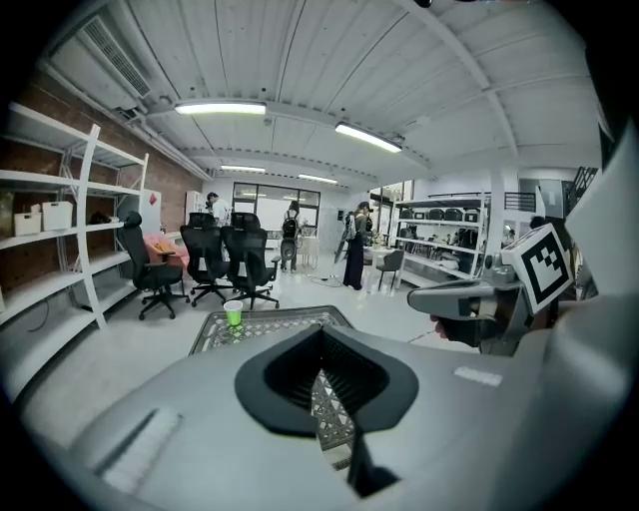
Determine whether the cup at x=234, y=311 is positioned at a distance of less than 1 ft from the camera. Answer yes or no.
no
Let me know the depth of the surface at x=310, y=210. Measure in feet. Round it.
17
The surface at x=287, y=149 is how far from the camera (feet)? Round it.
11
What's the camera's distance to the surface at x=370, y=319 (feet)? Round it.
6
